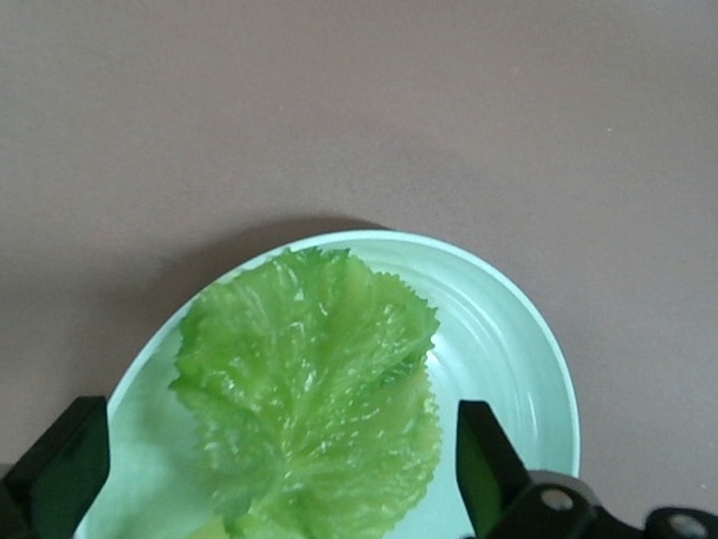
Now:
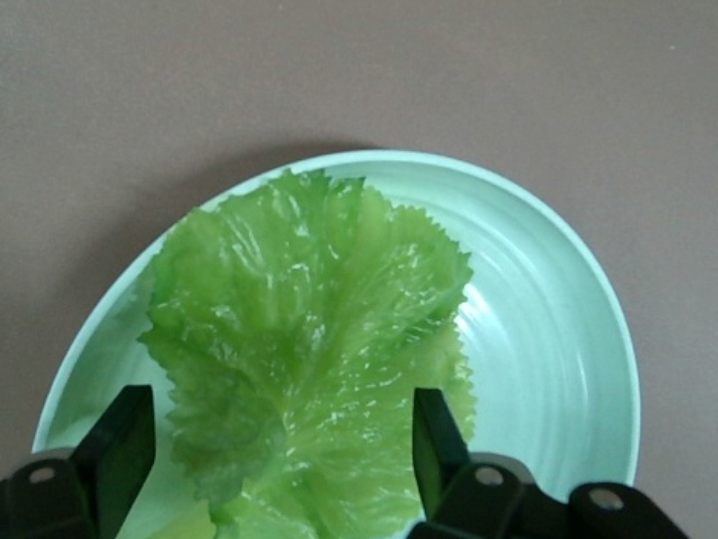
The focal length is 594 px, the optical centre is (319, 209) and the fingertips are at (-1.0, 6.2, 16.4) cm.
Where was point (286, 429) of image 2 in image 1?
[284, 456]
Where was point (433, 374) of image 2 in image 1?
[405, 410]
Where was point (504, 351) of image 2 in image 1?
[468, 389]
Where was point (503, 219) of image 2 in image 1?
[465, 280]
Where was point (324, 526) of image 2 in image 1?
[315, 537]
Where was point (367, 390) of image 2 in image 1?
[351, 423]
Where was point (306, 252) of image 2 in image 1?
[301, 313]
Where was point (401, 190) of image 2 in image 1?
[379, 257]
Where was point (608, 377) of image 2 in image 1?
[554, 412]
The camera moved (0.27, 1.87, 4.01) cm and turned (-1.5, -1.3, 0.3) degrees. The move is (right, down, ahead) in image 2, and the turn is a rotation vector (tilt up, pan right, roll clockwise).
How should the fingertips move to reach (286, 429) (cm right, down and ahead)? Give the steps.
In image 1: (284, 456)
Lens distortion: small, but there's too little parallax to triangulate reliably
Depth by eye: about 14.4 cm
Right of the camera = (x - centre x) * depth / focal length = (286 - 319) * 14.4 / 594 = -0.8 cm
Down from the camera = (y - centre y) * depth / focal length = (429 - 209) * 14.4 / 594 = 5.3 cm
From the fingertips = (right, down, depth) - fingertips = (-0.8, 5.3, 14.4) - (-1.0, 6.2, 16.4) = (0.2, -0.9, -2.0) cm
If I closed now, would that point be between the fingertips? maybe
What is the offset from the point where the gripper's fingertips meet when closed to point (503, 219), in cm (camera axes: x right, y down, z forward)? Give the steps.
In image 1: (465, 280)
Lens distortion: small
With the camera's turn undone = (465, 280) rotated by (1.5, 1.3, -0.3) degrees = (479, 264)
Disparity in y = 264 - 219 = 45 px
Pixels from centre = 264 - 209 = 55 px
Depth = (focal length * move down - pixels from centre * move ahead) / disparity = (594 * 1.87 - 55 * 4.01) / 45 = (1110.78 - 220.55) / 45 = 890.23 / 45 = 19.8 cm
Right of the camera = (x - centre x) * depth / focal length = (503 - 319) * 19.8 / 594 = 6.1 cm
Down from the camera = (y - centre y) * depth / focal length = (219 - 209) * 19.8 / 594 = 0.3 cm
From the fingertips = (right, down, depth) - fingertips = (6.1, 0.3, 19.8) - (-1.0, 6.2, 16.4) = (7.1, -5.9, 3.4) cm
If I closed now, would that point be between the fingertips? no
